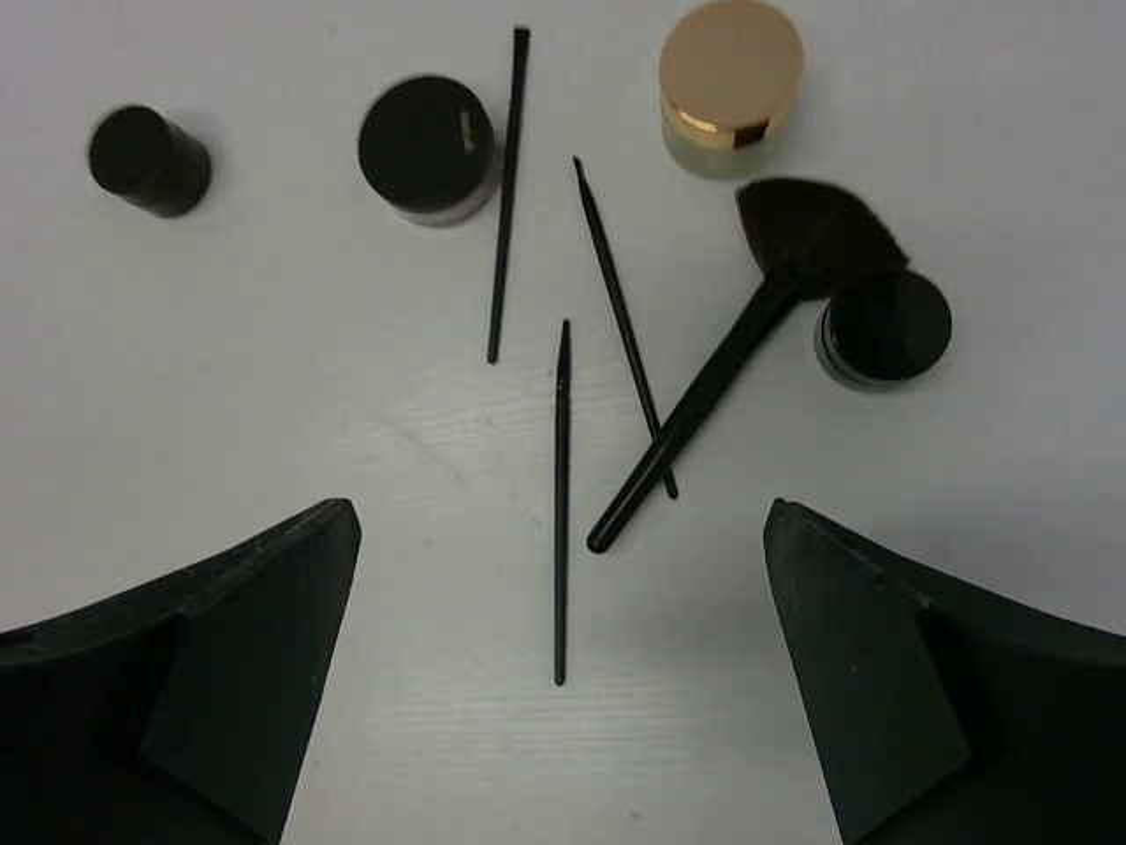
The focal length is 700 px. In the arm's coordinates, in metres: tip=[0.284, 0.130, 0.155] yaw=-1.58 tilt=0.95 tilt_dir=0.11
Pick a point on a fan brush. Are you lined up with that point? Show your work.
Fan brush: pixel (815, 238)
Where the gripper would land if lowered straight down: (621, 496)
Gap right in the image ≈ 0.084 m
Gap up in the image ≈ 0.109 m
Image right, in the arm's axes = (cos(yaw), sin(yaw)) = (cos(-1.58), sin(-1.58)) = (-0.009, -1.000)
Image up, in the arm's axes = (-sin(yaw), cos(yaw)) = (1.000, -0.009)
Move = gap right * image right + gap up * image up = 0.084 * (-0.009, -1.000) + 0.109 * (1.000, -0.009) = (0.108, -0.085) m
Target = tip + move = (0.284, 0.130) + (0.108, -0.085) = (0.392, 0.045) m
Distance to move = sqrt(0.108^2 + (-0.085)^2) = 0.137 m
Lined up (within 0.02 m)? 0.137 >= 0.02, so no
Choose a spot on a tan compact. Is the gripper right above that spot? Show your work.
Tan compact: pixel (732, 57)
Where the gripper would land if lowered straight down: (621, 496)
Gap right in the image ≈ 0.049 m
Gap up in the image ≈ 0.169 m
Image right, in the arm's axes = (cos(yaw), sin(yaw)) = (cos(-1.58), sin(-1.58)) = (-0.009, -1.000)
Image up, in the arm's axes = (-sin(yaw), cos(yaw)) = (1.000, -0.009)
Move = gap right * image right + gap up * image up = 0.049 * (-0.009, -1.000) + 0.169 * (1.000, -0.009) = (0.169, -0.051) m
Target = tip + move = (0.284, 0.130) + (0.169, -0.051) = (0.453, 0.079) m
Distance to move = sqrt(0.169^2 + (-0.051)^2) = 0.177 m
Lined up (within 0.02 m)? 0.177 >= 0.02, so no
